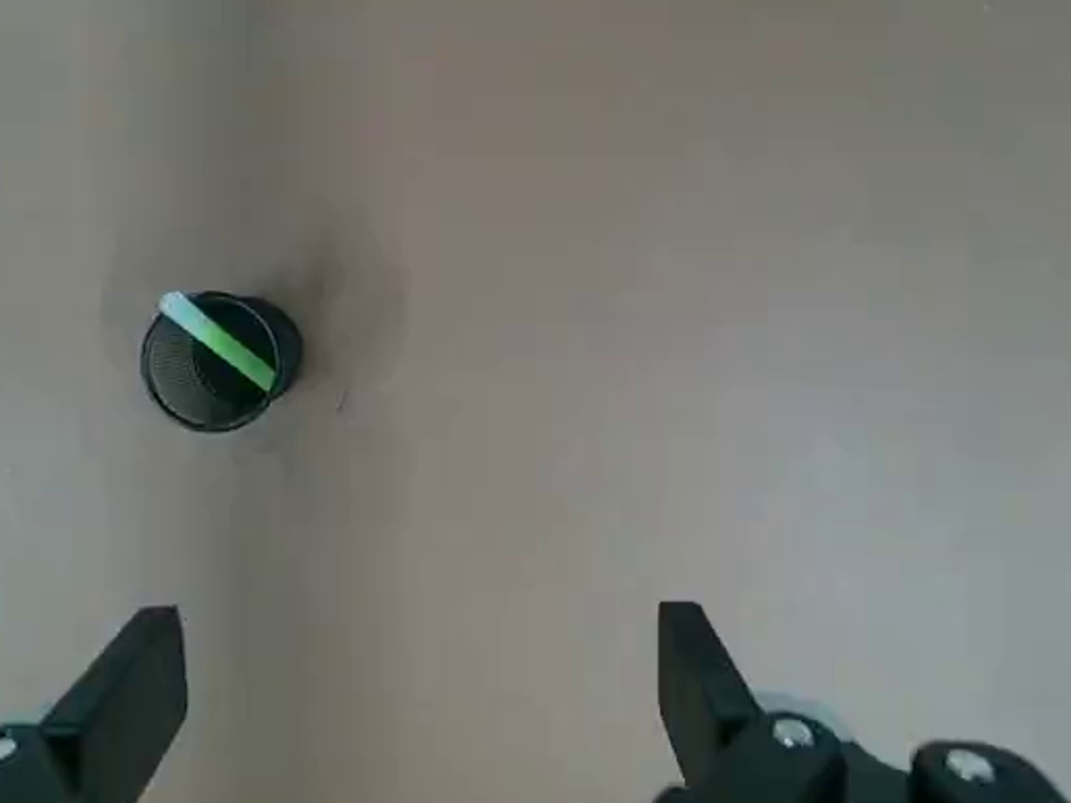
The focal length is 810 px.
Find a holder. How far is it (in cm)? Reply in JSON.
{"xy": [198, 391], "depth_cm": 57.6}
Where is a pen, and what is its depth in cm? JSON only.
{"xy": [221, 343], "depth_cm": 52.7}
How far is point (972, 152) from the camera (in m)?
0.604
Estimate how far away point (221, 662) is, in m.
0.611
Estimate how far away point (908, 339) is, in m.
0.608
